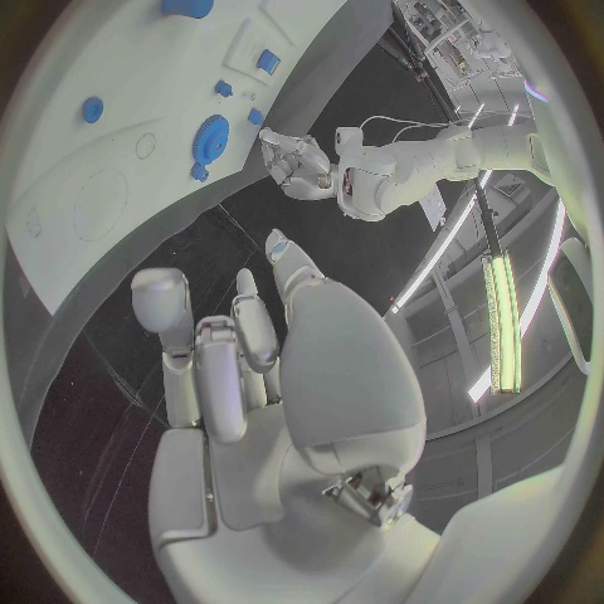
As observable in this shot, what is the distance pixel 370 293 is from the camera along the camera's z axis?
1139mm

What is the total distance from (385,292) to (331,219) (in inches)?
22.82

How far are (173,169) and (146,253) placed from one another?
119 mm

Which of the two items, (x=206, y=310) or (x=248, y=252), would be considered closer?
(x=206, y=310)

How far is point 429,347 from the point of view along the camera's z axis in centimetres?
213.4

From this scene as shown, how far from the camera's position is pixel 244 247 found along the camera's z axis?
0.967 meters

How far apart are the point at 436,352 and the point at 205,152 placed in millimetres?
3072

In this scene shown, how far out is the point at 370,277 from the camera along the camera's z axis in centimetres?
109.8

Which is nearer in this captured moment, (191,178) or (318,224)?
(191,178)

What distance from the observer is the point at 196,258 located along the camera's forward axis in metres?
0.733

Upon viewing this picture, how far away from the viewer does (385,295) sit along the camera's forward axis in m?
1.141

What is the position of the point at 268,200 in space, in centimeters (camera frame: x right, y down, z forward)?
(-16.6, -48.4, 94.2)

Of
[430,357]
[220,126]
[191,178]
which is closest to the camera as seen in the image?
[220,126]

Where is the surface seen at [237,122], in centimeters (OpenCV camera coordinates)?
(-9.5, -22.9, 20.4)

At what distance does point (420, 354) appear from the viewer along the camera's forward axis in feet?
7.248

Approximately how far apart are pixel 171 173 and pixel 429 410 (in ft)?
10.495

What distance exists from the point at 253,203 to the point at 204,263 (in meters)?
0.422

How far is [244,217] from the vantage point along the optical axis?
0.965 metres

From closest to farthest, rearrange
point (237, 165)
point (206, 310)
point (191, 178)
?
1. point (191, 178)
2. point (237, 165)
3. point (206, 310)

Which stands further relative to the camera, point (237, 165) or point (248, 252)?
point (248, 252)

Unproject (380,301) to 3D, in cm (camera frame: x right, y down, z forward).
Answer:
(62.2, 0.1, 115.9)

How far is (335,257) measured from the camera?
105.8cm

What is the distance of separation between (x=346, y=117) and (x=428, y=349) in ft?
9.003
